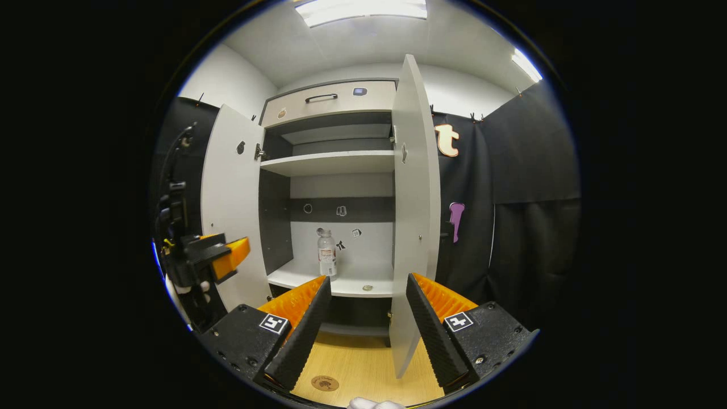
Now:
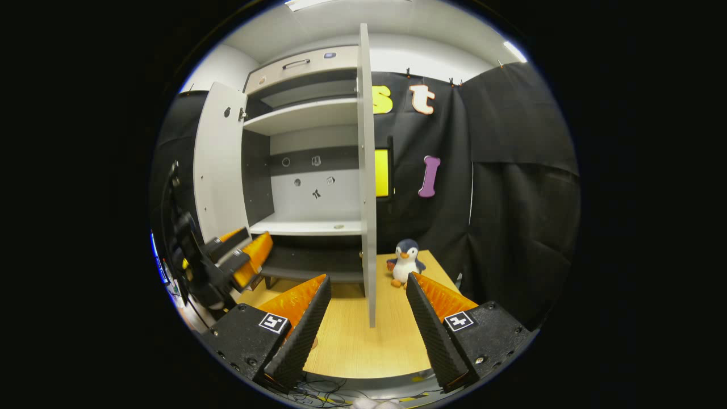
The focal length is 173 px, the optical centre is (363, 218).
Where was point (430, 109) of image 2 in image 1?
[455, 151]
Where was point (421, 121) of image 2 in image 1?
[447, 165]
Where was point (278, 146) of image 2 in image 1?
[299, 189]
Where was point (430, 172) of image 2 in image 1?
[454, 218]
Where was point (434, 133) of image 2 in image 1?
[459, 177]
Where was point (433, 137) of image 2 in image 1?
[458, 181]
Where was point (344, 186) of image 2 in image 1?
[371, 240]
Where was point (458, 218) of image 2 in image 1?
[478, 262]
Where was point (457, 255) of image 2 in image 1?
[476, 296]
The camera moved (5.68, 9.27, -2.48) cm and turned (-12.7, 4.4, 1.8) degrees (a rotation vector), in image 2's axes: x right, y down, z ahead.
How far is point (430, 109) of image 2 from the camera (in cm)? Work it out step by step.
Match in image 1: (455, 151)
Lens distortion: too large to triangulate
Estimated depth ≈ 80.1 cm
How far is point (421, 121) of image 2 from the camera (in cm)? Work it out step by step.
Match in image 1: (447, 165)
Lens distortion: too large to triangulate
Estimated depth ≈ 83.9 cm
